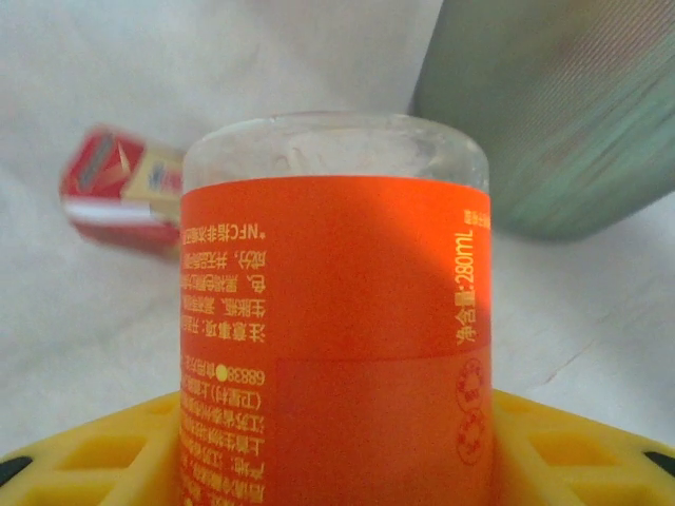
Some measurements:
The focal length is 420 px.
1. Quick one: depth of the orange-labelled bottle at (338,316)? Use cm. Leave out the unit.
5.5
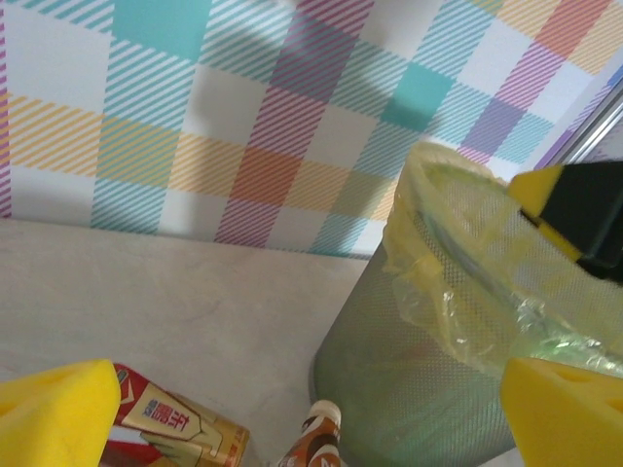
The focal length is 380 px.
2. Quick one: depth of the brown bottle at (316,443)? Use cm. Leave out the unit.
32.4
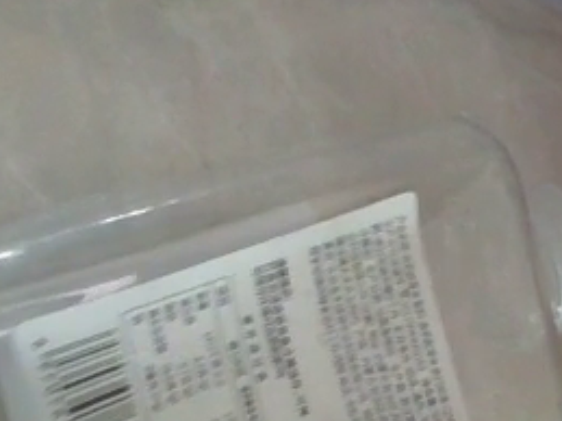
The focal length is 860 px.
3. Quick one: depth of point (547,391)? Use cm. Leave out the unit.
19.4
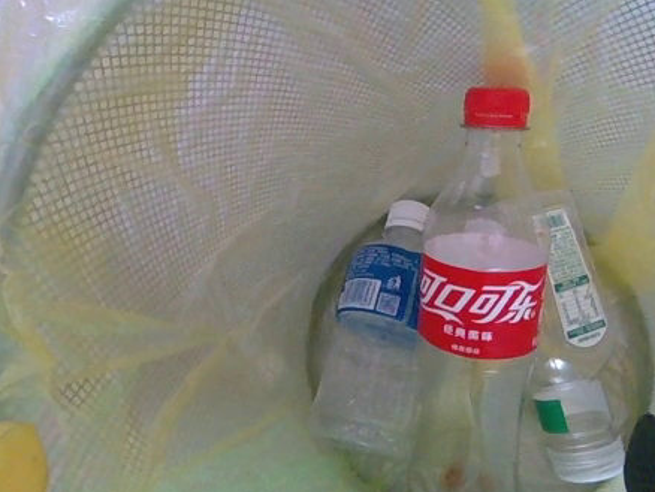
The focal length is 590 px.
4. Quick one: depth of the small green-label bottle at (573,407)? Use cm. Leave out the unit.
33.4
